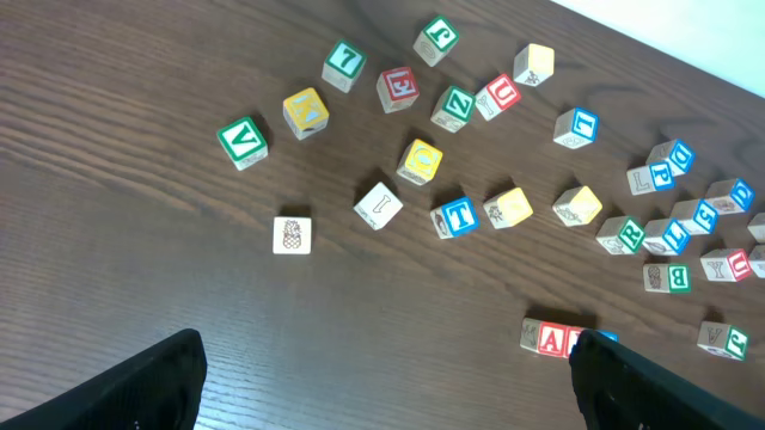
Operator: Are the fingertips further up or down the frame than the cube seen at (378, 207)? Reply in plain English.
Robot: The fingertips are further down in the frame.
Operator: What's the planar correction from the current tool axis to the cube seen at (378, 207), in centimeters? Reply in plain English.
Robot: To line the gripper up with the cube seen at (378, 207) in its own frame, it should move 0.6 centimeters left and 7.3 centimeters down.
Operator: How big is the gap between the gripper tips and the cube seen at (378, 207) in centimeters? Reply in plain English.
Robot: The cube seen at (378, 207) is located 25.2 centimeters from the end effector's fingertips.
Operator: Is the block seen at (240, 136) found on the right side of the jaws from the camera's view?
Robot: No.
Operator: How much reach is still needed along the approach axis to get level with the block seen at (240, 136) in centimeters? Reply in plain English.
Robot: Ignoring sideways offset, the block seen at (240, 136) is ahead of the fingertips along the gripper's pointing direction by 24.7 centimeters.
